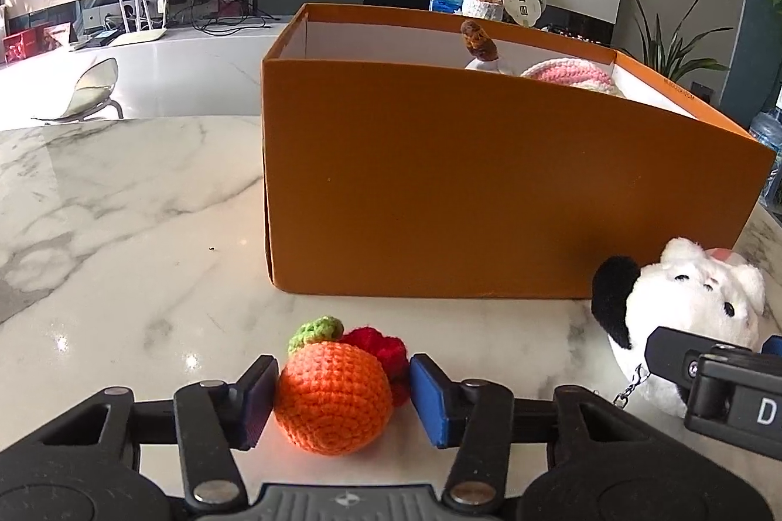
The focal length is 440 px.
Q: will need to grip the orange crochet fruit, how wide is it
In centimetres, please. Round it. Spell it out.
A: four centimetres
Q: I'd like to know which is nearer the camera: the orange crochet fruit or the marble table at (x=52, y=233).
A: the orange crochet fruit
Q: Looking at this photo, what's the depth of the orange box in centimetres? Round it. Spell it out.
A: nineteen centimetres
